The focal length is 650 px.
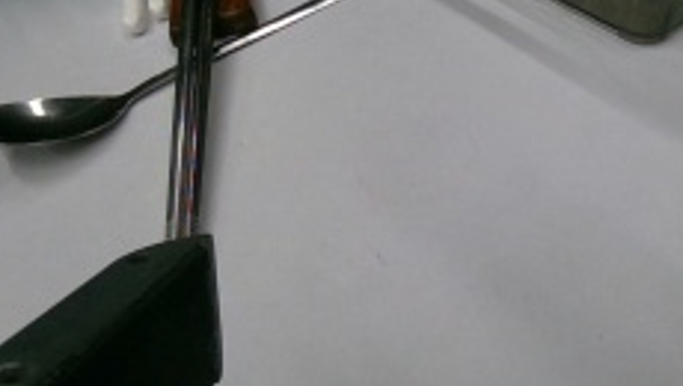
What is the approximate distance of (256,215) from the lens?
0.202 metres

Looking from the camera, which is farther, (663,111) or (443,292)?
(663,111)

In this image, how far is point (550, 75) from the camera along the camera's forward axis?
22.0cm

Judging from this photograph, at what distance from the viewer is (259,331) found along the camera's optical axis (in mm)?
174

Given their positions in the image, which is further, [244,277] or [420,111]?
[420,111]

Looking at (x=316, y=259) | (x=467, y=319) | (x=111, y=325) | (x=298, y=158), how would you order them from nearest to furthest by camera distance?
(x=111, y=325)
(x=467, y=319)
(x=316, y=259)
(x=298, y=158)

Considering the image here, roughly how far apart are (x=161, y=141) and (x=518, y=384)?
0.149 metres

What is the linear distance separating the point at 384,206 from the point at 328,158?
0.029 metres

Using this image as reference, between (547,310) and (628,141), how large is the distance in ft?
0.225

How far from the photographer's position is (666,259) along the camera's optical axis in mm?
162

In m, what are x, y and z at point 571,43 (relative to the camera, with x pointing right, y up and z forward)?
(0.085, 0.056, 0.231)

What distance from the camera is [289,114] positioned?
23.3 cm

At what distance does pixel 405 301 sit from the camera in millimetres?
170

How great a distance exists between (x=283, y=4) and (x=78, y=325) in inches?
9.25

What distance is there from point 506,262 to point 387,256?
3.3 cm

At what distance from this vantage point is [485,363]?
15.3cm

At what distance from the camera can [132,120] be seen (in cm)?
24.7

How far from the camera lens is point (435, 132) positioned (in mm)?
212

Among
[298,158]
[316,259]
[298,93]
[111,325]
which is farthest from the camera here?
[298,93]

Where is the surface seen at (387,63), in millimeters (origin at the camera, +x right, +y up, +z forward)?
(18, 48, 242)

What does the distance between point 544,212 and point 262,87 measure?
11.7cm

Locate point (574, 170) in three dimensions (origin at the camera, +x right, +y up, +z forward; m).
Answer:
(0.071, 0.007, 0.189)

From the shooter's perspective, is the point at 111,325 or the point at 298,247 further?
the point at 298,247
